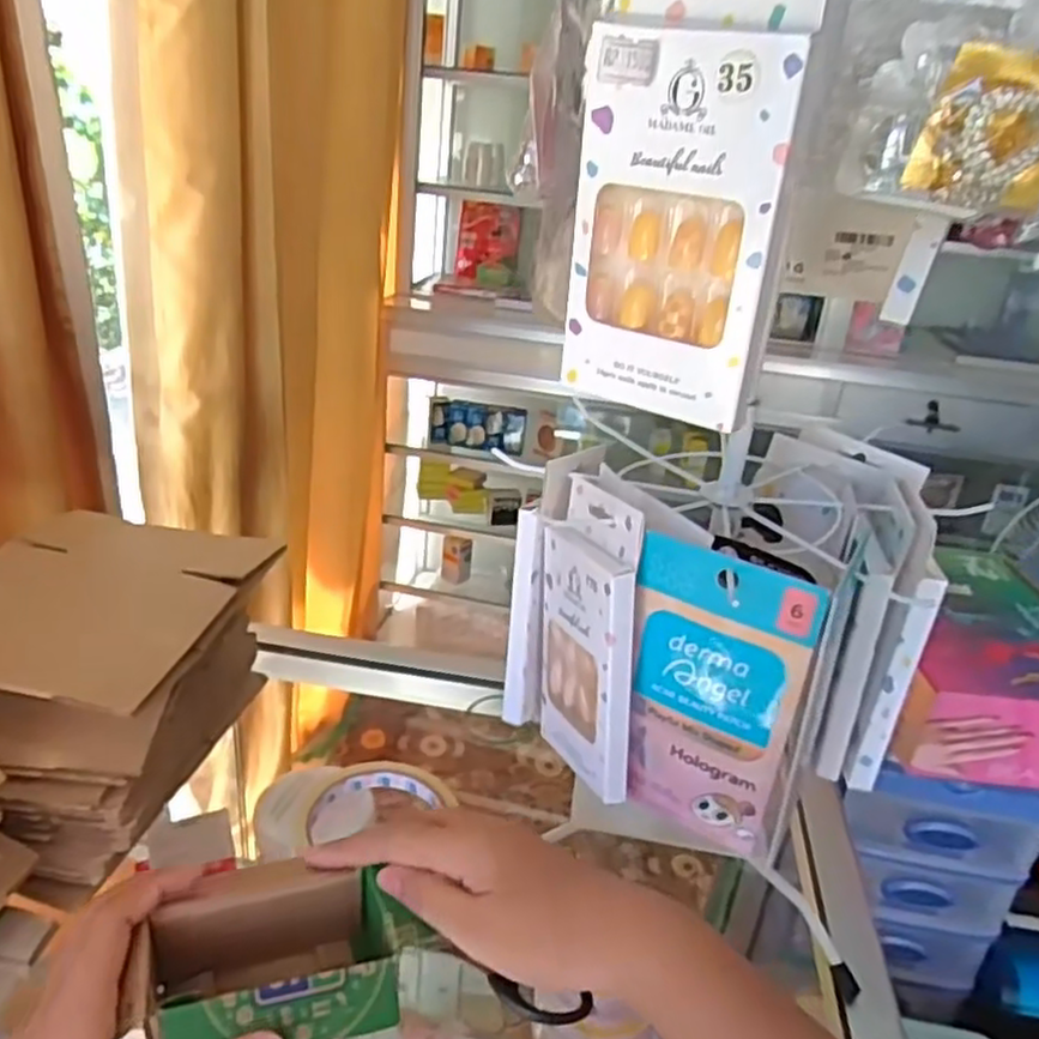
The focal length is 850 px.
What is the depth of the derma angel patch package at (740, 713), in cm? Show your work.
Opposite edges: (741, 559), (670, 818)
Physical size ≈ 12.1 cm
Apparent size = sqrt((741 - 670)^2 + (818 - 559)^2) = 269 px
Depth = focal length * physical size / apparent size = 850 * 12.1 / 269 = 38.2 cm
